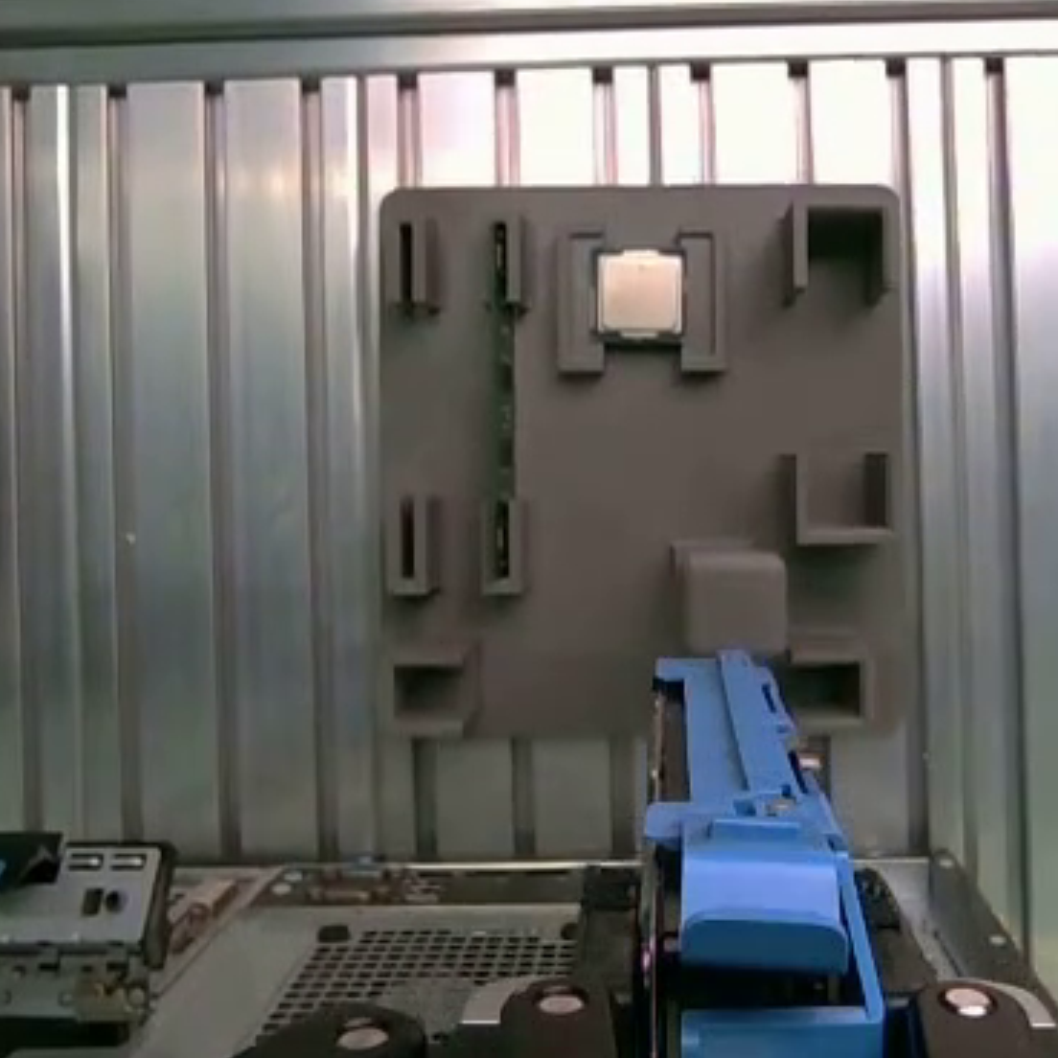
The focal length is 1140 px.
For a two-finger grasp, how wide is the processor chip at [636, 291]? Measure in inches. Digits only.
1.3

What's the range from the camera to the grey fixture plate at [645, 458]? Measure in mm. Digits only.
448

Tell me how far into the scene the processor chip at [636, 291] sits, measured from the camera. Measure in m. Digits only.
0.437

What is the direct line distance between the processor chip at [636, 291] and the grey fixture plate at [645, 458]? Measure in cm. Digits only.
6.5

